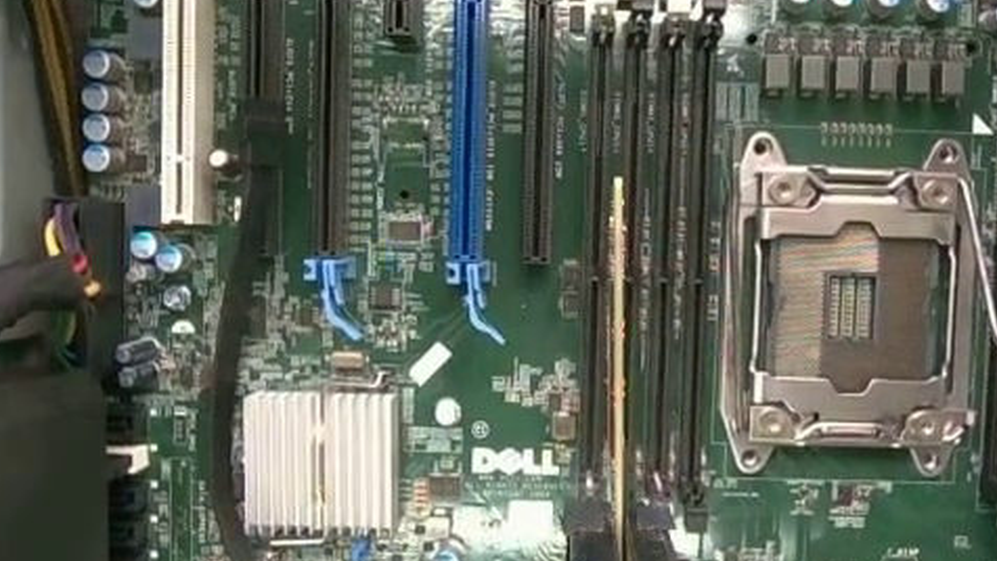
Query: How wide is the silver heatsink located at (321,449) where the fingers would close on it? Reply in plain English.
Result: That'd be about 4.5 centimetres.
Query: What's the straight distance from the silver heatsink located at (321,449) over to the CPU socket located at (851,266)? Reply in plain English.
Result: approx 16.7 centimetres
